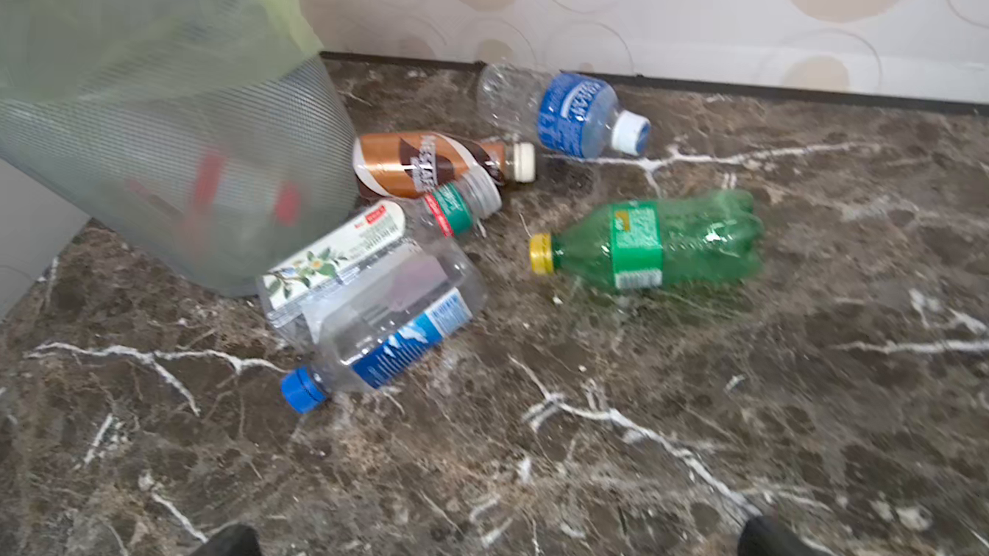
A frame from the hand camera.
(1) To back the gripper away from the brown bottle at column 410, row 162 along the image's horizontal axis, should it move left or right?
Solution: right
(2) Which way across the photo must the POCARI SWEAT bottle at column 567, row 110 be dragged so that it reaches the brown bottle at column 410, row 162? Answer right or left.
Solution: left
